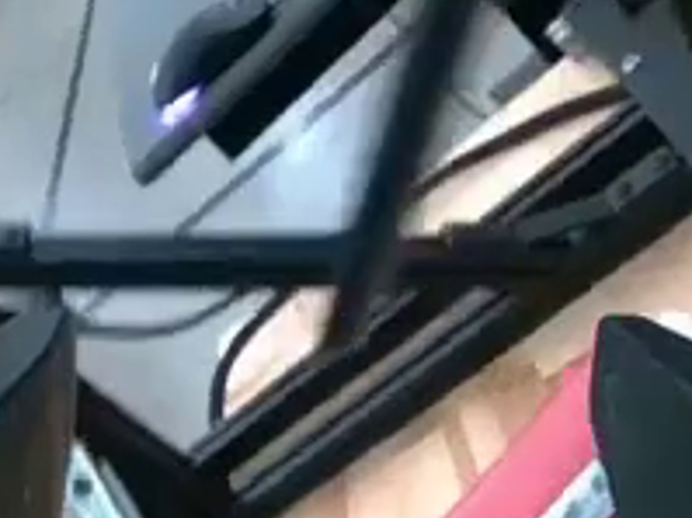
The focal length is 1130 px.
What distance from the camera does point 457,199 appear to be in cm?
65.2

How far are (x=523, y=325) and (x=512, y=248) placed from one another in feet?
0.14

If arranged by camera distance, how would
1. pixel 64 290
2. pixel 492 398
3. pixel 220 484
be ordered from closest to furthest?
pixel 64 290
pixel 492 398
pixel 220 484

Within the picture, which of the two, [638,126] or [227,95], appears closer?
[638,126]

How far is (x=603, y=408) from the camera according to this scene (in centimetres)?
10.8

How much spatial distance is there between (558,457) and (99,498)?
0.23 metres

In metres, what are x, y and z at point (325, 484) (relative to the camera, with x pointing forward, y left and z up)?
(0.580, 0.012, -0.113)

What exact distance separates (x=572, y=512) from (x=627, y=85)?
242 millimetres

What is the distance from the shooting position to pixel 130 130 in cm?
91.2

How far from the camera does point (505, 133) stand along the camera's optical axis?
0.65 metres

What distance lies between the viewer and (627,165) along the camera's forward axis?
1.848 ft

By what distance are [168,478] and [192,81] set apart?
0.38 meters

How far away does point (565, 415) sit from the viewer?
43.2 cm

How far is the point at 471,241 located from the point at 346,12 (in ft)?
1.20

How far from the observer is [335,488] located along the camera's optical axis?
0.57m

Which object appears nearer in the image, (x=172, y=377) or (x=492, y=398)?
(x=492, y=398)

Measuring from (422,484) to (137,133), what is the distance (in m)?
0.47

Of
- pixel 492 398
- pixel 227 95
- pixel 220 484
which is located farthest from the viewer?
pixel 227 95

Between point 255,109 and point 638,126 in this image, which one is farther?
point 255,109

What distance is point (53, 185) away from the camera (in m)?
3.81

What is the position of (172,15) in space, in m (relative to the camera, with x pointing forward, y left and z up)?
(1.040, 0.164, 0.229)

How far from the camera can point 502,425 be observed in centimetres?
52.0

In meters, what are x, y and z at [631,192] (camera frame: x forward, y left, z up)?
(0.519, -0.126, 0.030)
